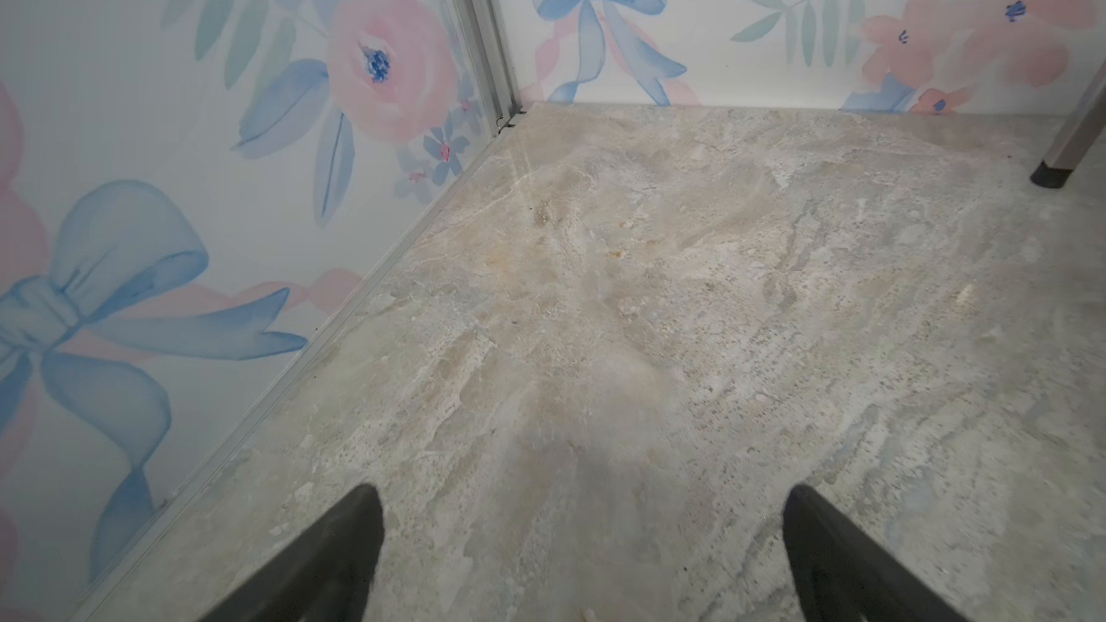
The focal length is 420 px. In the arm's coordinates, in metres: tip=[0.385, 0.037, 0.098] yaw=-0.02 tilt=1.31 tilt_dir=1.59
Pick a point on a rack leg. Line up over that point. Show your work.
Rack leg: at (1082, 130)
Going straight down, the gripper lands at: (617, 606)
Error right in the picture: about 0.285 m
Error up in the picture: about 0.191 m
Picture right, in the arm's axes = (cos(yaw), sin(yaw)) = (cos(-0.02), sin(-0.02)) = (1.000, -0.020)
Picture up, in the arm's axes = (-sin(yaw), cos(yaw)) = (0.020, 1.000)
Move = error right * picture right + error up * picture up = 0.285 * (1.000, -0.020) + 0.191 * (0.020, 1.000) = (0.289, 0.185) m
New position = tip + move = (0.385, 0.037) + (0.289, 0.185) = (0.674, 0.222) m
Length of the move = sqrt(0.289^2 + 0.185^2) = 0.343 m
Lined up already (within 0.02 m)? 0.343 >= 0.02, so no
